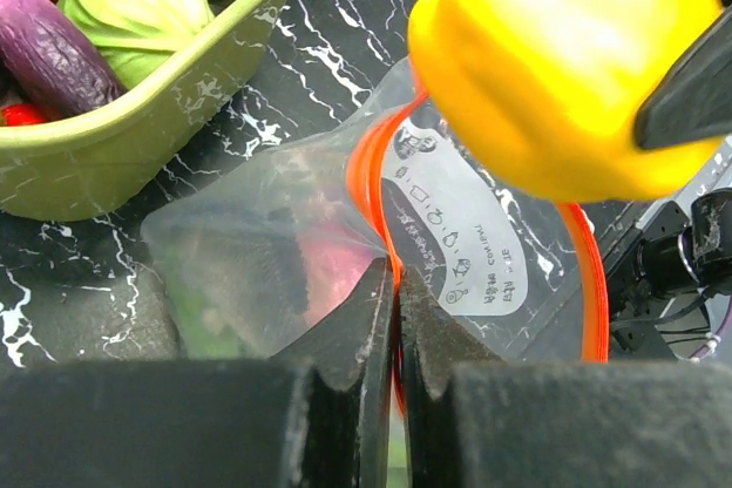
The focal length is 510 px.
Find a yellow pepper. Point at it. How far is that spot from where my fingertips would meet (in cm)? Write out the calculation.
Where the fingertips would meet: at (395, 275), depth ≈ 14.9 cm
Yellow pepper: at (562, 12), depth ≈ 12.2 cm
Forward = object depth − fingertip depth = 12.2 − 14.9 = -2.7 cm
Right of the fingertips ≈ 4.1 cm
Down from the fingertips ≈ -6.7 cm
Distance = √(forward² + right² + down²) = √((-2.7)² + 4.1² + (-6.7)²) = 8.3 cm
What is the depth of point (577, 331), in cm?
49.0
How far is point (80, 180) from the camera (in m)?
0.269
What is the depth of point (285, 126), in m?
0.437
